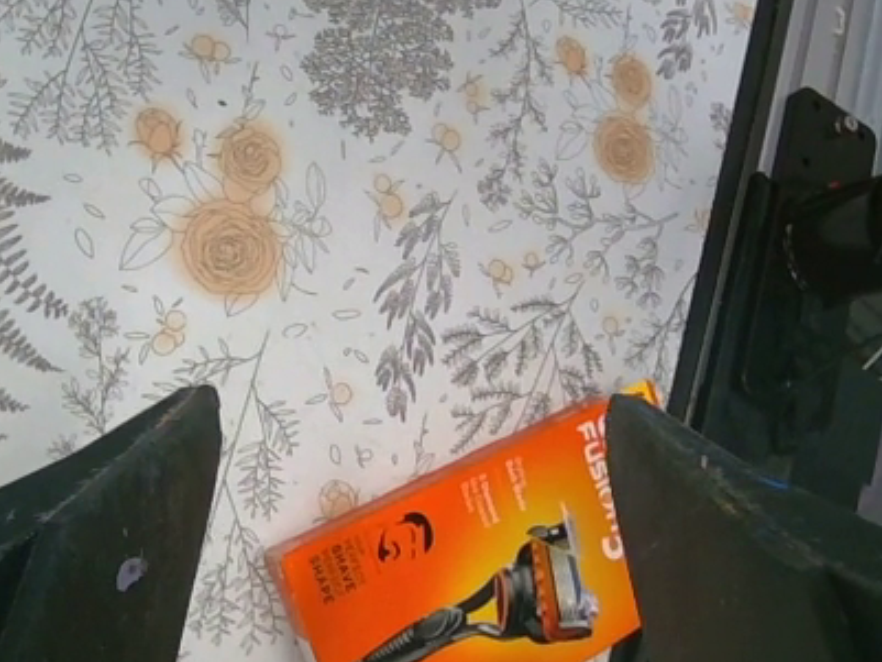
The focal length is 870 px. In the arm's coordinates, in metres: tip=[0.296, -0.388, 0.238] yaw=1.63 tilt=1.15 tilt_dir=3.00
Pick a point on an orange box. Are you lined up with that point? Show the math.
Orange box: pixel (443, 601)
Spot straight below the gripper: (186, 464)
Error right in the image ≈ 0.102 m
Error up in the image ≈ -0.053 m
Image right, in the arm's axes = (cos(yaw), sin(yaw)) = (cos(1.63), sin(1.63)) = (-0.059, 0.998)
Image up, in the arm's axes = (-sin(yaw), cos(yaw)) = (-0.998, -0.059)
Move = error right · image right + error up · image up = 0.102 · (-0.059, 0.998) + (-0.053) · (-0.998, -0.059) = (0.047, 0.105) m
Goal = tip + move = (0.296, -0.388) + (0.047, 0.105) = (0.343, -0.283) m
Distance to move = √(0.047² + 0.105²) = 0.115 m
Lined up (within 0.02 m)? 0.115 ≥ 0.02, so no
